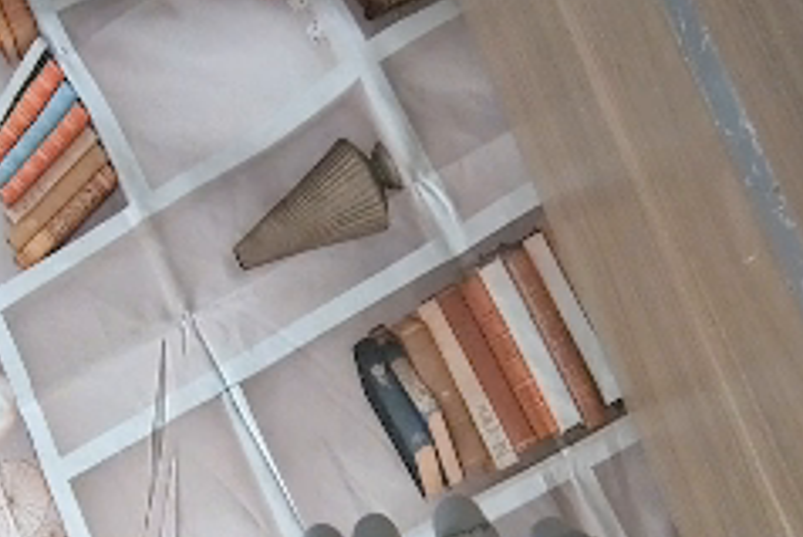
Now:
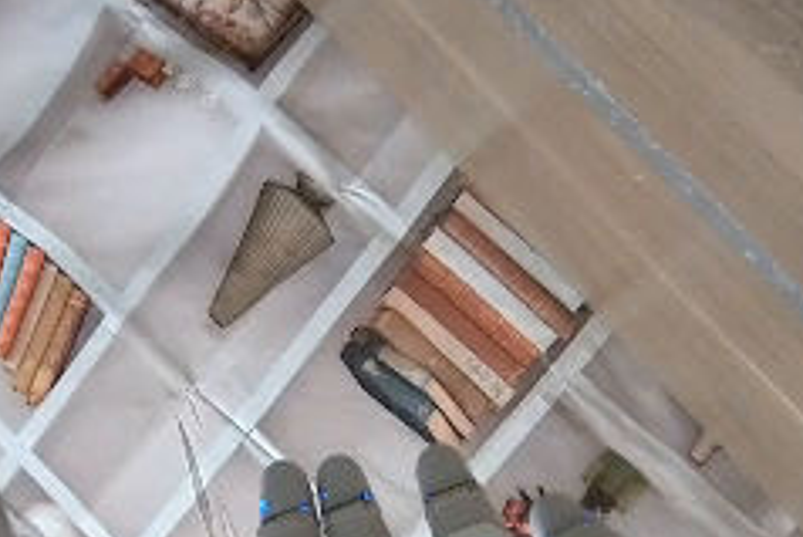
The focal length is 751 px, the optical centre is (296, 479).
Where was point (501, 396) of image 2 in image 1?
[502, 458]
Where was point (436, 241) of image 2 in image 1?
[493, 272]
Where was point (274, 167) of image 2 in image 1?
[356, 126]
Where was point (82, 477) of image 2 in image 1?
[44, 362]
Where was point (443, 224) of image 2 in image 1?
[506, 257]
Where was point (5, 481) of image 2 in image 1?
out of view
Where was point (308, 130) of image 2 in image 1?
[404, 103]
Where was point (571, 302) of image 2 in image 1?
[609, 392]
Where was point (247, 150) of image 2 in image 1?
[334, 98]
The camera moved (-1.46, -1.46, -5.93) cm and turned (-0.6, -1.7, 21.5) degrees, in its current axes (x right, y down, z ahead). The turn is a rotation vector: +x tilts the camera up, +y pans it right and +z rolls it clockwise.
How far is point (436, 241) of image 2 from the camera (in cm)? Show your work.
Match in image 1: (493, 272)
Lens distortion: small, but non-square pixels can throw off triangulation
Estimated depth ≈ 59.8 cm
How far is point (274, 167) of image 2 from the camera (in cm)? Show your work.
Match in image 1: (356, 126)
Lens distortion: small, but non-square pixels can throw off triangulation
Estimated depth ≈ 63.2 cm
